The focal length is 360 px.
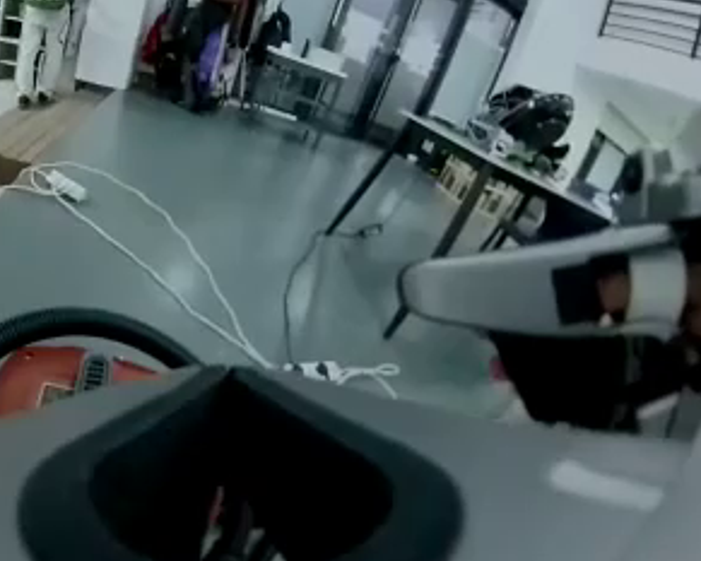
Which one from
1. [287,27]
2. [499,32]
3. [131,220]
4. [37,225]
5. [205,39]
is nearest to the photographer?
[37,225]

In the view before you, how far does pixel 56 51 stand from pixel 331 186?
2.464m

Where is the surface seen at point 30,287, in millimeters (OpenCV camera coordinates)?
(-865, 75, 757)

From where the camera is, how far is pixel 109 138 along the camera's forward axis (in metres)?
1.623

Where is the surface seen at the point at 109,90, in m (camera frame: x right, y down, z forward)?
(-2.106, -1.681, 2.425)

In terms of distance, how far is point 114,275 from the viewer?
977 mm

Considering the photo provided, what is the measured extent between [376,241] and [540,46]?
14.368 feet

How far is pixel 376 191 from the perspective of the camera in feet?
9.657

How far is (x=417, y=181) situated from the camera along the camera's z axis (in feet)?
12.750

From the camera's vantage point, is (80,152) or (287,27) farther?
(287,27)

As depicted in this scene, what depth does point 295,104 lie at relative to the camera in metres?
3.693

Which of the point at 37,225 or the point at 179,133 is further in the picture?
the point at 179,133

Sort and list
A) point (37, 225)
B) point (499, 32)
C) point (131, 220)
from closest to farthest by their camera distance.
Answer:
point (37, 225) < point (131, 220) < point (499, 32)

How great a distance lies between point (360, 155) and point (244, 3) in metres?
1.955

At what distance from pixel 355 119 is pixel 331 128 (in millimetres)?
372

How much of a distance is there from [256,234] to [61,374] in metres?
1.317

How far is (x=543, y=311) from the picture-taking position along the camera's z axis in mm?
135

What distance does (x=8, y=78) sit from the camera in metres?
2.018

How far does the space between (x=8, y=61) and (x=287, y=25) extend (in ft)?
9.326

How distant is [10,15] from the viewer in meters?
1.637

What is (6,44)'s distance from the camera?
177.1cm

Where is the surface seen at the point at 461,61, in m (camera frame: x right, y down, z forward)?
(1.650, -2.760, 4.406)
